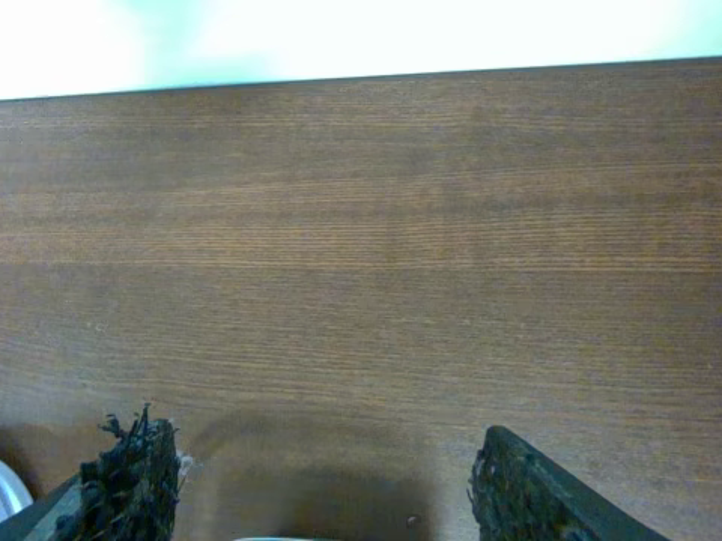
Input: How far does the camera sit from point column 634, row 260? [cm] Answer in a sentence.
Output: The depth of point column 634, row 260 is 32.7 cm.
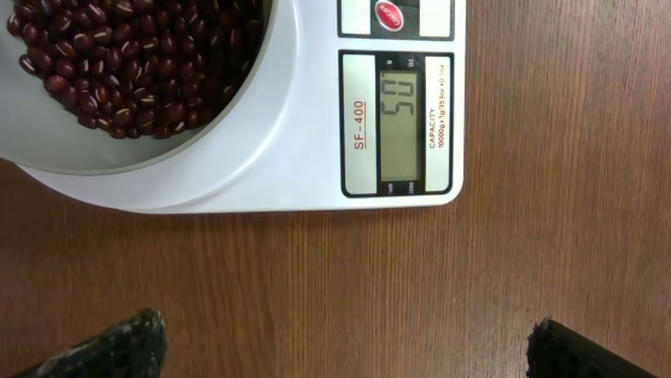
Input: How far does the camera sit from point column 647, row 169? [cm] Answer in a sentence.
Output: The depth of point column 647, row 169 is 21.1 cm.
